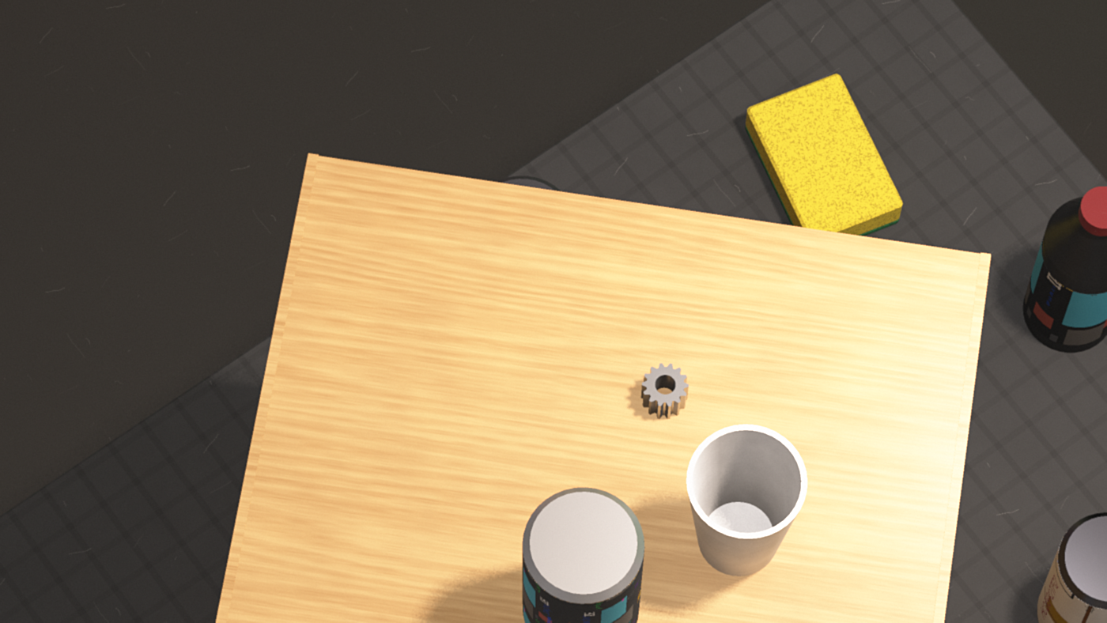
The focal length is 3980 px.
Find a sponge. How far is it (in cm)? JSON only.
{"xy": [823, 160], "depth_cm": 277.8}
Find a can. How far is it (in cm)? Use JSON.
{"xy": [582, 560], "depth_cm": 214.3}
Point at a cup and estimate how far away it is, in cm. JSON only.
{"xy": [744, 496], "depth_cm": 227.3}
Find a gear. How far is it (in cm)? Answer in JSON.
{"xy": [668, 382], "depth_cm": 229.9}
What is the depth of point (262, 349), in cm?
276.0
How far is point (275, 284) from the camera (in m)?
3.566
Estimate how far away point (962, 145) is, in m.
2.819
